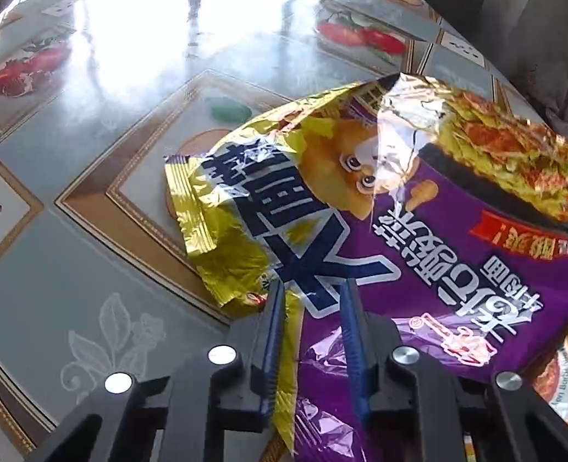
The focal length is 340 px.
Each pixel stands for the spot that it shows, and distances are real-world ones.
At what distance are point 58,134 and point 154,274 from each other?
0.378 ft

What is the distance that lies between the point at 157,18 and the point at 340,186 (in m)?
0.244

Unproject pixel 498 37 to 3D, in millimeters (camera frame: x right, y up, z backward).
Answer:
(855, 772, -997)

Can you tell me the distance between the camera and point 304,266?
0.445 ft

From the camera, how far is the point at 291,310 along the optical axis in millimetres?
124

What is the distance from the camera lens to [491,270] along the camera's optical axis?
0.393 ft

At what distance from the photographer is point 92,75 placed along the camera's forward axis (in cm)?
19.7

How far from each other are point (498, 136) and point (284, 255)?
0.133m

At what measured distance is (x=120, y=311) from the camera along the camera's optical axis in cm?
12.2

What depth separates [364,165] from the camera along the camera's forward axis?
162 mm

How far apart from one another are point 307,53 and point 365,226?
0.171 m

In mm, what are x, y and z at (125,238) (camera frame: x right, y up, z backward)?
(-71, -4, -140)

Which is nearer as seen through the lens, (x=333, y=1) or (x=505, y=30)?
(x=333, y=1)

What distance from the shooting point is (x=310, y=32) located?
0.867 ft

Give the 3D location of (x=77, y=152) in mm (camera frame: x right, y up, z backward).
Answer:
(-116, 41, -160)

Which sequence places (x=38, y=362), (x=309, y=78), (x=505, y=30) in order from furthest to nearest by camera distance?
(x=505, y=30), (x=309, y=78), (x=38, y=362)

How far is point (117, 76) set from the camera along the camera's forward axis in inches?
7.86

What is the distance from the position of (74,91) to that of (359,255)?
0.210 m

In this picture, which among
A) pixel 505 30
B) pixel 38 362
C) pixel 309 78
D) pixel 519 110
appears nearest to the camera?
pixel 38 362

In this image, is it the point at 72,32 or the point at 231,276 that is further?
the point at 72,32

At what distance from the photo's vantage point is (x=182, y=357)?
11.8 centimetres

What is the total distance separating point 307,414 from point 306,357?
0.021 metres

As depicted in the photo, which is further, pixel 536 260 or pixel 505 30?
pixel 505 30
